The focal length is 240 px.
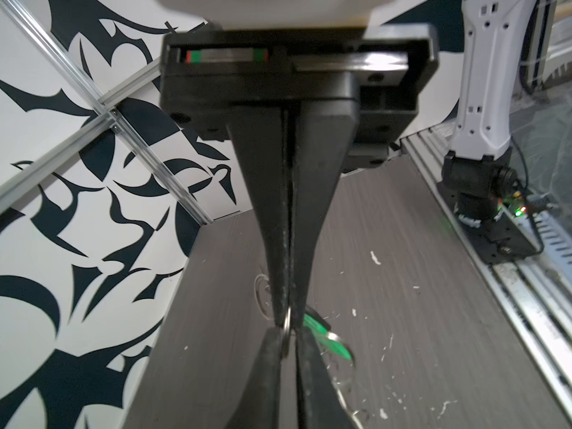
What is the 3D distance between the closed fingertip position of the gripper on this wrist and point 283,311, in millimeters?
14

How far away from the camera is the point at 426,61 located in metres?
0.080

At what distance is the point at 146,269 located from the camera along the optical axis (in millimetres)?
676

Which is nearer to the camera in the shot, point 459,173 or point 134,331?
point 459,173

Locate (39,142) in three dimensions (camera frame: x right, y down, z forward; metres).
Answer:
(-0.536, -0.148, 0.516)

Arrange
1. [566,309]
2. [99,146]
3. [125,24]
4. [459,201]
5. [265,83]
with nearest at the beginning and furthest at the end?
1. [265,83]
2. [566,309]
3. [459,201]
4. [125,24]
5. [99,146]

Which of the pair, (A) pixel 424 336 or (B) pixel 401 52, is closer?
(B) pixel 401 52

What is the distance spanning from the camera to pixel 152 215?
2.424 feet

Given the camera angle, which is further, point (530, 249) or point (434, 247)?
point (434, 247)

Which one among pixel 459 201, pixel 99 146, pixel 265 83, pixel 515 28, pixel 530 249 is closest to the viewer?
pixel 265 83

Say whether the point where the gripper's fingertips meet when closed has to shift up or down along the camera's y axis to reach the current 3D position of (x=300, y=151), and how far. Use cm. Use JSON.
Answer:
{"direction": "up", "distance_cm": 6.7}

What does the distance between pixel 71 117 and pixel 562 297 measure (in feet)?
3.286

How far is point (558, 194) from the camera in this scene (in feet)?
1.340

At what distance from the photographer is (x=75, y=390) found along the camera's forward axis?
18.82 inches

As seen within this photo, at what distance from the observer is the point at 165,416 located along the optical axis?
1.548ft

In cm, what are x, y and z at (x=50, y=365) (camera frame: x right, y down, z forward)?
(-43.6, 26.1, 45.5)

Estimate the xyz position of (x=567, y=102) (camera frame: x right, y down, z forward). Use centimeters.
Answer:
(62.2, -23.1, 51.5)

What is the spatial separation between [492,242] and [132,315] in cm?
78.3

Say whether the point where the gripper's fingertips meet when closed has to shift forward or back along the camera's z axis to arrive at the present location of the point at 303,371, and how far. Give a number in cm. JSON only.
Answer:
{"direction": "back", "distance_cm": 2.5}

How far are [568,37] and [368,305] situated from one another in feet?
2.489

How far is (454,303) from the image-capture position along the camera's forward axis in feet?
1.245

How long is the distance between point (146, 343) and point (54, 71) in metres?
0.668

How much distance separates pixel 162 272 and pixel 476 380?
2.403 ft

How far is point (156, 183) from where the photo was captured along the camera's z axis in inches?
30.78

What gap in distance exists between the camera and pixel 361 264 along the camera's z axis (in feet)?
1.619

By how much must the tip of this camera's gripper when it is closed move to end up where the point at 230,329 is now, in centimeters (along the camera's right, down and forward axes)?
(-12.0, 18.6, 43.8)

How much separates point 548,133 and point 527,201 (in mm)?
210
